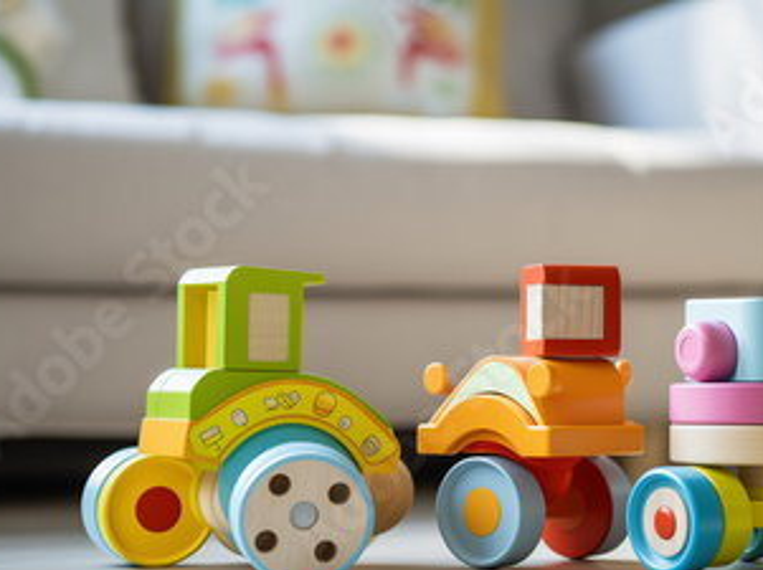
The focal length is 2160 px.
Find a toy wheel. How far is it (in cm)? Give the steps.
Position in the image: (300, 513)
Opposite edges: (239, 477), (363, 548)
Apparent size = √((363 − 239)² + (548 − 477)²) = 143 px
True size ≈ 5.6 cm
Depth = focal length × true size ÷ apparent size = 2160 × 5.6 ÷ 143 = 84.6 cm
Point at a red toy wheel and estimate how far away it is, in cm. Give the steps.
Position in the image: (589, 510)
Opposite edges: (566, 556), (614, 464)
Apparent size = √((614 − 566)² + (556 − 464)²) = 104 px
True size ≈ 4.5 cm
Depth = focal length × true size ÷ apparent size = 2160 × 4.5 ÷ 104 = 93.5 cm
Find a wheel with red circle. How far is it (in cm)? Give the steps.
Position in the image: (143, 507)
Opposite edges: (87, 482), (206, 538)
Apparent size = √((206 − 87)² + (538 − 482)²) = 132 px
True size ≈ 5.5 cm
Depth = focal length × true size ÷ apparent size = 2160 × 5.5 ÷ 132 = 90.0 cm
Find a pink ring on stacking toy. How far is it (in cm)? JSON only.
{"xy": [759, 404], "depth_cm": 88.6}
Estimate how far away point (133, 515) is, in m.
0.91
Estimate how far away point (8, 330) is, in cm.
114.8
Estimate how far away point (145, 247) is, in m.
1.16
